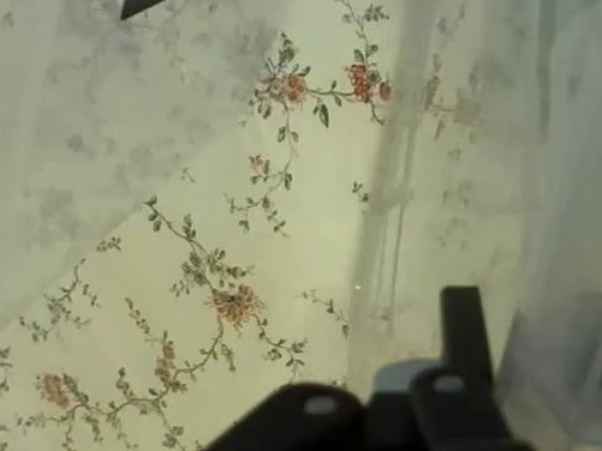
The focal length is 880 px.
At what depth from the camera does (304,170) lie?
582 mm

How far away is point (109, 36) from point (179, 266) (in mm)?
341

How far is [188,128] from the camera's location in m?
0.519

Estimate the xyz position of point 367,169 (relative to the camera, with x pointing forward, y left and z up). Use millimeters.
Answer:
(558, -43, 35)

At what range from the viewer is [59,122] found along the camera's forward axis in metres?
0.349

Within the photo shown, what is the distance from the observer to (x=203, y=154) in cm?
61.7

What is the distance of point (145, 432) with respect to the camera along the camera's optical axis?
782 mm

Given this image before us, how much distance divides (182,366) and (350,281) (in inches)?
7.48

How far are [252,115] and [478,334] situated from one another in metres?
0.456

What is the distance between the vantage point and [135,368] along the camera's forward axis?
751mm

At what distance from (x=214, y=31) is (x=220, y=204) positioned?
0.196 meters

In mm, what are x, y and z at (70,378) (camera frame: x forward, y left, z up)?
(804, 203, -137)

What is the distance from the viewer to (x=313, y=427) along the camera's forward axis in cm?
11.5

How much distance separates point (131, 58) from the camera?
38.0 centimetres

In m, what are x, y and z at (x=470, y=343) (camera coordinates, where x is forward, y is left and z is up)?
(0.139, -0.027, -0.019)

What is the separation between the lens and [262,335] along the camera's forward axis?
0.660 meters

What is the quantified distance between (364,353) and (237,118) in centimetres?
18.6
